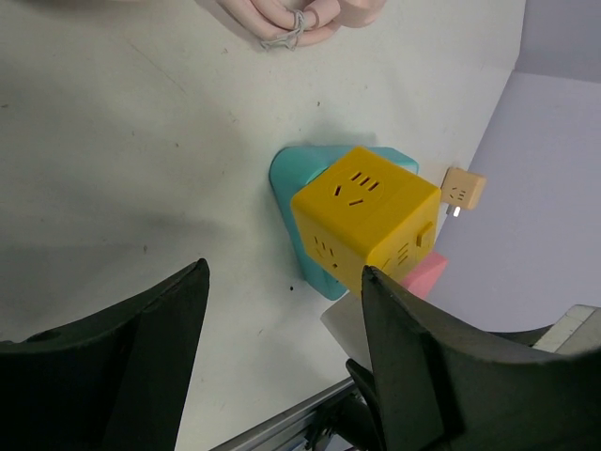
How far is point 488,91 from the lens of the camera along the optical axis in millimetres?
639

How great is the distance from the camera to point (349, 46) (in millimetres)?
245

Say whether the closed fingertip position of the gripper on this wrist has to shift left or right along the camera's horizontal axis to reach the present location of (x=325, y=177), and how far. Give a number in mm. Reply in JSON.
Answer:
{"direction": "right", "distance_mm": 20}

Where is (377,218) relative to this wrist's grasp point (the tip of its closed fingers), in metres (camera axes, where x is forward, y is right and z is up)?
(0.030, 0.044, 0.022)

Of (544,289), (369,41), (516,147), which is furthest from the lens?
(516,147)

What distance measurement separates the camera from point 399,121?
365 mm

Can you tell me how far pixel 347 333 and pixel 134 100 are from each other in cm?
20.0

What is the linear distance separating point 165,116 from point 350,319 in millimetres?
184

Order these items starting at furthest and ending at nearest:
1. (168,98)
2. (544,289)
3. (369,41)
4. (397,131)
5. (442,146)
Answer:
(544,289)
(442,146)
(397,131)
(369,41)
(168,98)

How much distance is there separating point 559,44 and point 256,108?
763mm

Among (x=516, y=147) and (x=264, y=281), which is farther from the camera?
(x=516, y=147)

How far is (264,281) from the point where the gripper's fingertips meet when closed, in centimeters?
12.6

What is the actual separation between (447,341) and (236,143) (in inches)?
6.02

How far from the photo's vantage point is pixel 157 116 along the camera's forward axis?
0.152 meters

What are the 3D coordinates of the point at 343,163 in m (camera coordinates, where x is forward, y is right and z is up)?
(0.203, 0.024, 0.035)

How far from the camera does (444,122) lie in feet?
1.619

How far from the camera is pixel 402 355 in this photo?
8.9 cm

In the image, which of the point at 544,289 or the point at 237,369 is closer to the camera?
the point at 237,369

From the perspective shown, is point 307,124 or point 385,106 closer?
point 307,124

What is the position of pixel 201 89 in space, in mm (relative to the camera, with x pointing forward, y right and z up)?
(164, -44, 62)

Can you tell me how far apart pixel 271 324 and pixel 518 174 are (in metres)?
0.715

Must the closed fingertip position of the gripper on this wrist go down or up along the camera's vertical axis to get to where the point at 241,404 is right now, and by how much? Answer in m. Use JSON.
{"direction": "down", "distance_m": 0.137}

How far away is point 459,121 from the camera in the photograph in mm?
556

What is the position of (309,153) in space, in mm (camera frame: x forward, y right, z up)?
(224, 6, 45)

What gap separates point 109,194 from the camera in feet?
0.486

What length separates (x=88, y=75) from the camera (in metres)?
0.125

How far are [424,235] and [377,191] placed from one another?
0.039m
